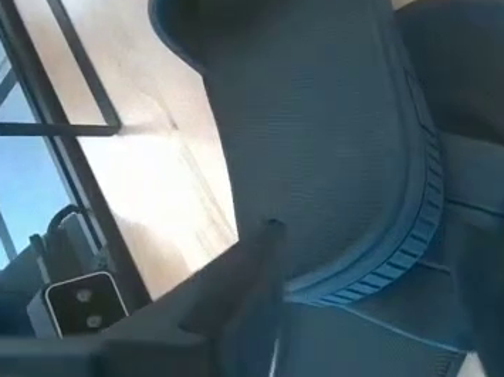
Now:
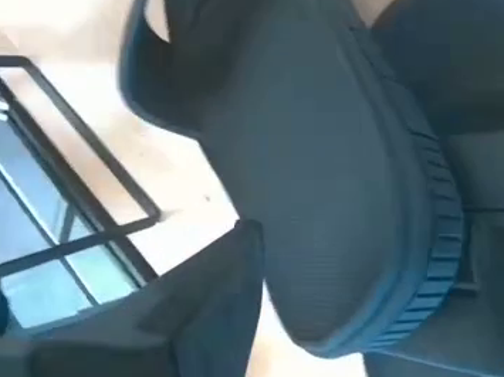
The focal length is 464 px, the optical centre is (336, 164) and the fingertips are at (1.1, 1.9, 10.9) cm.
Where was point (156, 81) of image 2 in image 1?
[181, 12]
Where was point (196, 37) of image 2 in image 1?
out of view
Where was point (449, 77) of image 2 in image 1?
[437, 82]
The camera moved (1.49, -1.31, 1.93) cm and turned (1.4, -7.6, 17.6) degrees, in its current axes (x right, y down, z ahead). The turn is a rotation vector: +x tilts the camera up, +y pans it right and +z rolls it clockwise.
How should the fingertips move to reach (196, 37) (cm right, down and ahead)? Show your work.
Same point in image 1: out of view, so can't triangulate
Depth: about 21.4 cm
Right of the camera = (x - centre x) * depth / focal length = (196 - 336) * 21.4 / 464 = -6.5 cm
Down from the camera = (y - centre y) * depth / focal length = (37 - 164) * 21.4 / 464 = -5.9 cm
Offset = (right, down, depth) - fingertips = (-6.5, -5.9, 21.4) - (1.1, 1.9, 10.9) = (-7.6, -7.8, 10.5) cm
If I closed now, would that point be between the fingertips? no
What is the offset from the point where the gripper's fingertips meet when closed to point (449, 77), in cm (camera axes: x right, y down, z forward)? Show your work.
Same point in image 1: (437, 82)
Lens distortion: small
With the camera's turn undone = (437, 82) rotated by (-1.4, 7.6, -17.6) degrees = (473, 54)
Shift in x = 473 - 449 = 24 px
Pixels from centre = 473 - 336 = 137 px
Depth = (focal length * move right - pixels from centre * move ahead) / shift = (464 * 1.49 - 137 * 1.93) / 24 = (691.36 - 264.41) / 24 = 426.95 / 24 = 17.8 cm
Right of the camera = (x - centre x) * depth / focal length = (449 - 336) * 17.8 / 464 = 4.3 cm
Down from the camera = (y - centre y) * depth / focal length = (77 - 164) * 17.8 / 464 = -3.3 cm
Offset = (right, down, depth) - fingertips = (4.3, -3.3, 17.8) - (1.1, 1.9, 10.9) = (3.2, -5.2, 6.9) cm
If I closed now, would that point be between the fingertips? no
